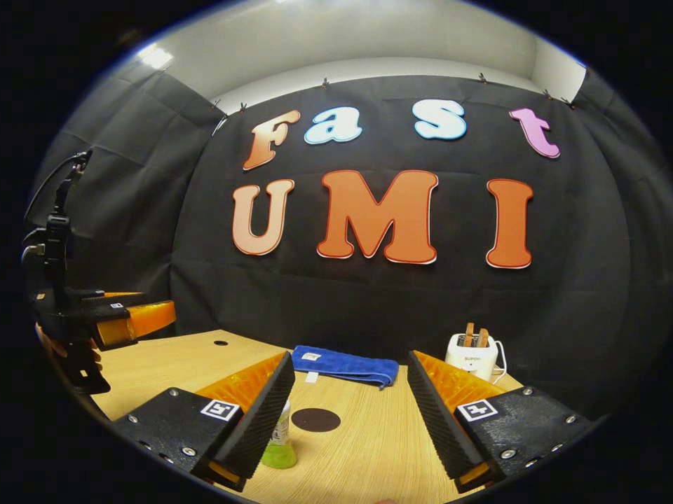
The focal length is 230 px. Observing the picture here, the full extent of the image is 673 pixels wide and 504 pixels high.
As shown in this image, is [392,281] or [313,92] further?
[313,92]

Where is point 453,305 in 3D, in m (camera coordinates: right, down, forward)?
(0.300, 0.156, 0.505)

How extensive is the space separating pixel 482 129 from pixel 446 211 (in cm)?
37.8

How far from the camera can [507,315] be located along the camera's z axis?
0.443 meters

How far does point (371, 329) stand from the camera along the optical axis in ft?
1.904

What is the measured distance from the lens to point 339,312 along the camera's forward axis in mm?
615

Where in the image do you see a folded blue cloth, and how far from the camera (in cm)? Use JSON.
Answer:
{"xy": [345, 365], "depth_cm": 52.7}

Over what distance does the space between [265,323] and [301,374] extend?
263 mm

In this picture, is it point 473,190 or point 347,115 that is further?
point 347,115

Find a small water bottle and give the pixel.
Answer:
(280,437)

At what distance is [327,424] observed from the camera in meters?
0.296

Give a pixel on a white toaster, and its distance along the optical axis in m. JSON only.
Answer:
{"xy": [472, 353], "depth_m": 0.335}

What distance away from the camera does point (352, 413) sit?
0.338m

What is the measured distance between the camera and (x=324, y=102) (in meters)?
0.770

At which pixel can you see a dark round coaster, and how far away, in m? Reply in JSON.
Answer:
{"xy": [315, 419], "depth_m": 0.310}

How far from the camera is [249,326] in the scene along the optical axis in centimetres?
72.6

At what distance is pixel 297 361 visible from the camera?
545 mm

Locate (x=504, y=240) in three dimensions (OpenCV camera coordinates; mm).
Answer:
(431, -38, 461)

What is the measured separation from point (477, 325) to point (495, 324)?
0.180 ft

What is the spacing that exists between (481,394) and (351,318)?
551mm
